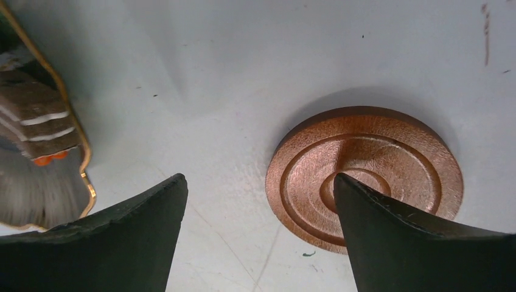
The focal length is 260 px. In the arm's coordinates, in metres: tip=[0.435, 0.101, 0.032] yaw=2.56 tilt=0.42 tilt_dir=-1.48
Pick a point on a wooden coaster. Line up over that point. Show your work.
Wooden coaster: pixel (368, 142)
Where the gripper would land: (268, 156)
Offset right in the image ~ 0.055 m
Offset up in the image ~ 0.022 m
Image right, in the arm's axes = (cos(yaw), sin(yaw)) = (cos(2.56), sin(2.56)) = (-0.836, 0.549)
Image up, in the arm's axes = (-sin(yaw), cos(yaw)) = (-0.549, -0.836)
Move = offset right * image right + offset up * image up = 0.055 * (-0.836, 0.549) + 0.022 * (-0.549, -0.836) = (-0.058, 0.012) m
Target = tip + move = (0.435, 0.101) + (-0.058, 0.012) = (0.377, 0.113) m
Length of the move = sqrt((-0.058)**2 + 0.012**2) = 0.059 m
Lined up before the move (within 0.02 m)? 0.059 >= 0.02, so no
